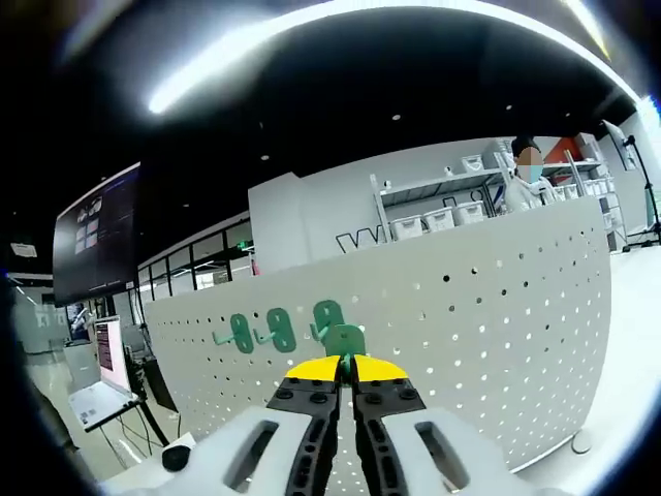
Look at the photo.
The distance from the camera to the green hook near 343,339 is 13 centimetres.
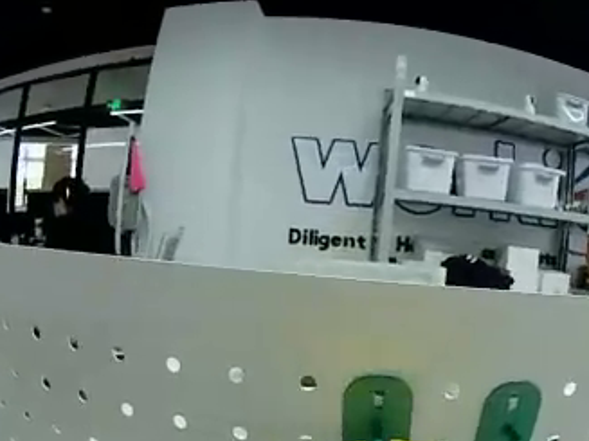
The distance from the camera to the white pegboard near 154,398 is 13 centimetres.
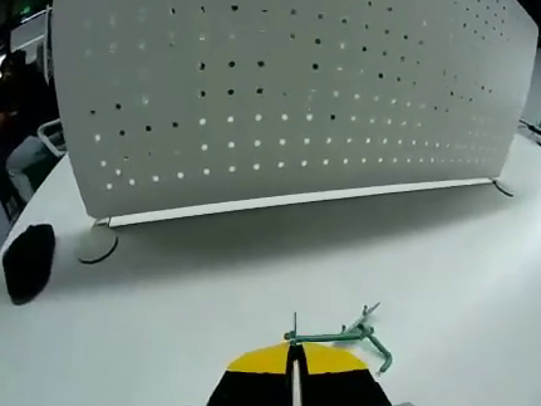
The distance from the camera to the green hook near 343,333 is 17 centimetres.
